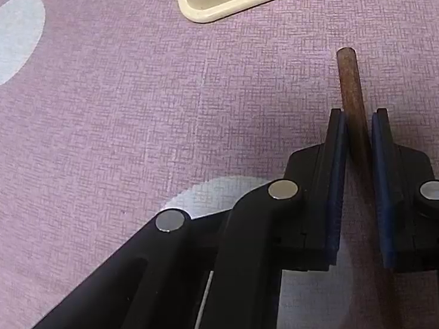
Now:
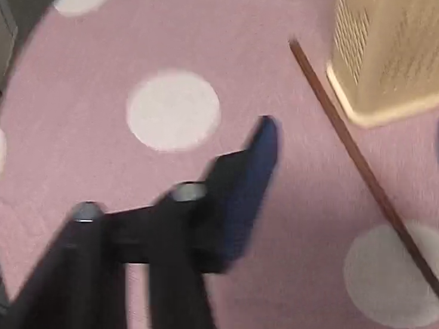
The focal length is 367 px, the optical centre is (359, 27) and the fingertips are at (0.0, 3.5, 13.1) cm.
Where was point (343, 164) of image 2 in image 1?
[162, 81]
